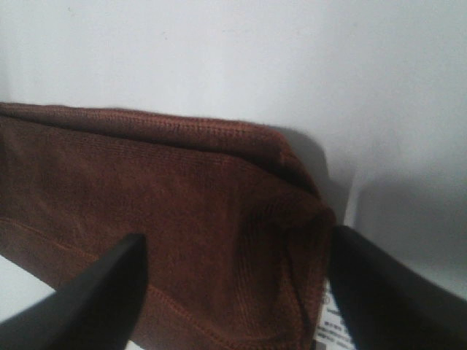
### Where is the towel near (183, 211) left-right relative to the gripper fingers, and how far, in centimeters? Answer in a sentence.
To line the gripper up with the towel near (183, 211), it needs to move 2 centimeters left.

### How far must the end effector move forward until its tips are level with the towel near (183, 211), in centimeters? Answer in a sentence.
The approach-axis offset between the TCP and the towel near (183, 211) is 5 centimeters.

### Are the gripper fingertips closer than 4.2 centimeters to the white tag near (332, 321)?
No

